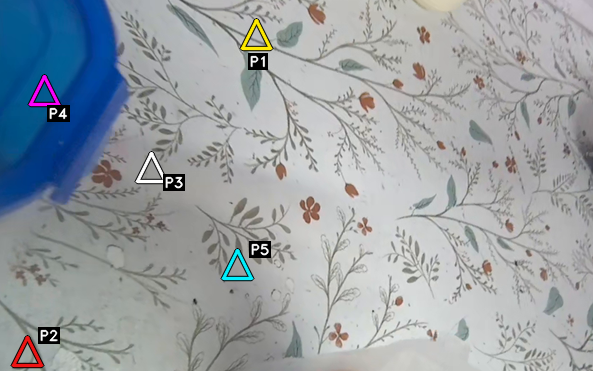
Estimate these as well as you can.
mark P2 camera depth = 22.4 centimeters
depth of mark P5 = 28.0 centimeters
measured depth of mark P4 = 12.6 centimeters
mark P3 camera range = 27.4 centimeters
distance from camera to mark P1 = 33.2 centimeters
